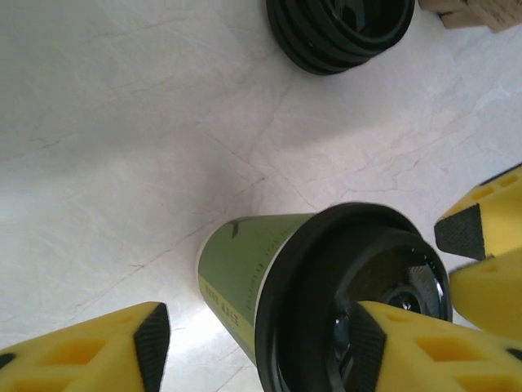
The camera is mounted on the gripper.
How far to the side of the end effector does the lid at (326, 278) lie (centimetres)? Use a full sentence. The sideways correction needed to align the end effector with the lid at (326, 278) is 2.1 cm right.
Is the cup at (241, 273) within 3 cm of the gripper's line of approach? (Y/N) Y.
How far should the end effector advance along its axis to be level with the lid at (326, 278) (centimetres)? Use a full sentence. The lid at (326, 278) lies ahead of the gripper tips, along the gripper axis, by 0.9 cm.
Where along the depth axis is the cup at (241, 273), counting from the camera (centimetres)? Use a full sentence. Judging by eye, the cup at (241, 273) is 13.3 cm from the camera.
